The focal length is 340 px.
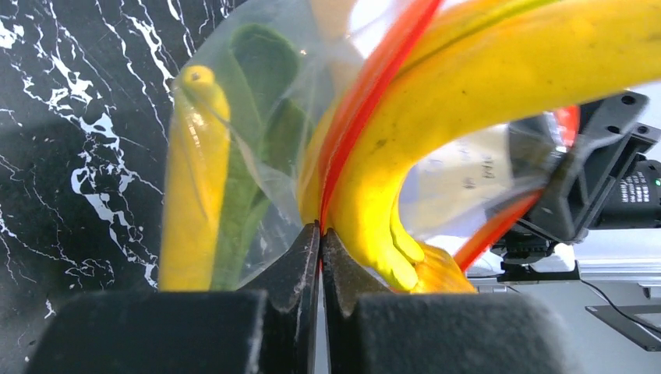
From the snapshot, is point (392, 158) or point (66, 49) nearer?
point (392, 158)

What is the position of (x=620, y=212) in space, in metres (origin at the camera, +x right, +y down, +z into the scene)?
(0.235, 0.018, 0.265)

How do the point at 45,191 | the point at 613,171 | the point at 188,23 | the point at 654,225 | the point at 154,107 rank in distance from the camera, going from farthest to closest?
the point at 188,23 → the point at 154,107 → the point at 654,225 → the point at 45,191 → the point at 613,171

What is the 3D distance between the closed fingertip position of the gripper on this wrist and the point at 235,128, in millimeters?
69

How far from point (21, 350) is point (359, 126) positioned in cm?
27.0

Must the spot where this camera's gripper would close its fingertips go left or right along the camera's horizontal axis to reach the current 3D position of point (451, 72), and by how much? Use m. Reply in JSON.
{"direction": "right", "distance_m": 0.040}

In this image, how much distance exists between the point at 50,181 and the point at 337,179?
9.47 inches

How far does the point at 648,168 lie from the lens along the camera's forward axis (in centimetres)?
26.4

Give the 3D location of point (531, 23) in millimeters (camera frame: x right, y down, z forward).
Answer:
(59, -48, 95)

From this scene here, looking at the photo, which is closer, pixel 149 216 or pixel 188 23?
pixel 149 216

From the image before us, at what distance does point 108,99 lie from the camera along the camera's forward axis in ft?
0.971

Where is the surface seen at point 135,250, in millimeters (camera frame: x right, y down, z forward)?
(-172, 55, 303)

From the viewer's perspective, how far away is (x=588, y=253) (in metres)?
0.727

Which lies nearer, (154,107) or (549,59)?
(549,59)

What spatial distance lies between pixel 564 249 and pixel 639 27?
0.456 metres

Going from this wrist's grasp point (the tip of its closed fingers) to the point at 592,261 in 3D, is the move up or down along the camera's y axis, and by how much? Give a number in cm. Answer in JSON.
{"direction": "down", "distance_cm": 13.9}

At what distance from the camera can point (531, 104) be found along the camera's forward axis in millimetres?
102

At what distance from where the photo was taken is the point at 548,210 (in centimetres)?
17.8

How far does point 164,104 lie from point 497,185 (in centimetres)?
32.5

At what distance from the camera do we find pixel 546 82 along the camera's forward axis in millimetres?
97

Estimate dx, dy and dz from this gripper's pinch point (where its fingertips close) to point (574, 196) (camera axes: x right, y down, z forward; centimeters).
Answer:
(14.5, -1.5, 4.1)

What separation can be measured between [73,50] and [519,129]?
0.331 m

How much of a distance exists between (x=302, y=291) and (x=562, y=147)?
145 mm

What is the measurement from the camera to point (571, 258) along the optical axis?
0.480 metres

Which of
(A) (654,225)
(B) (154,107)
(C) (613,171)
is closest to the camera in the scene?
(C) (613,171)

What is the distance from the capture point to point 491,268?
54.2 cm

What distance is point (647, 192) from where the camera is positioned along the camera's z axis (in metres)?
0.258
